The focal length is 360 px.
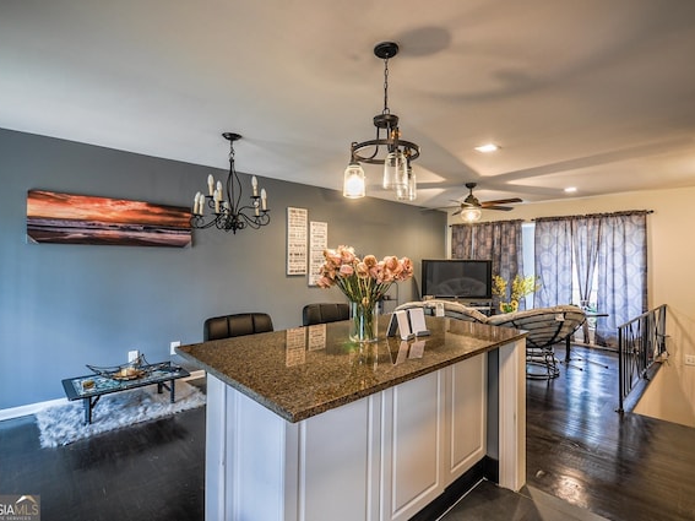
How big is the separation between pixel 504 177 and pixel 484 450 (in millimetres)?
3356

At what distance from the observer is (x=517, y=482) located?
86.4 inches

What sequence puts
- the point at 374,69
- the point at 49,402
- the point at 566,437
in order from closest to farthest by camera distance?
the point at 374,69 → the point at 566,437 → the point at 49,402

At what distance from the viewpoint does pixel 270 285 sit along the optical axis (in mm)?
4865

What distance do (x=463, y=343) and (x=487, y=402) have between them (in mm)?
635

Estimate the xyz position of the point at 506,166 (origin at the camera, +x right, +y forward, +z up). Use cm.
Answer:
(179, 401, 106)

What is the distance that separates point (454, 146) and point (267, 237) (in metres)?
2.65

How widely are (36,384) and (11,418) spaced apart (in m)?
0.30

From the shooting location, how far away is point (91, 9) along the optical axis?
5.29ft

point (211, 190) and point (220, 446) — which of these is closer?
point (220, 446)

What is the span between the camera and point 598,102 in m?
2.39

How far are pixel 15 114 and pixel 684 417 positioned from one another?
808 centimetres

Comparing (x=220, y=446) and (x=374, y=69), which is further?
(x=374, y=69)

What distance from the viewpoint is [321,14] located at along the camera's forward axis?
1.60 metres

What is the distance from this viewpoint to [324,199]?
17.8ft

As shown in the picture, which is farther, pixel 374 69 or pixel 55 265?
pixel 55 265

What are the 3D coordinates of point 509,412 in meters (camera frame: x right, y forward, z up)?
(1.01, 2.24, -0.95)

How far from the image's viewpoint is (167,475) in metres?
2.40

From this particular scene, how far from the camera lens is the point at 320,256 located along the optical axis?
5.36m

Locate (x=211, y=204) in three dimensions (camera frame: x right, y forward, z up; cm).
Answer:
(-161, 430, 67)

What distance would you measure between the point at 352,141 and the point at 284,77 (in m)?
1.13

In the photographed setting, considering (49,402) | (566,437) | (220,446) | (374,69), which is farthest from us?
(49,402)

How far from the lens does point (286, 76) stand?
2.16 meters
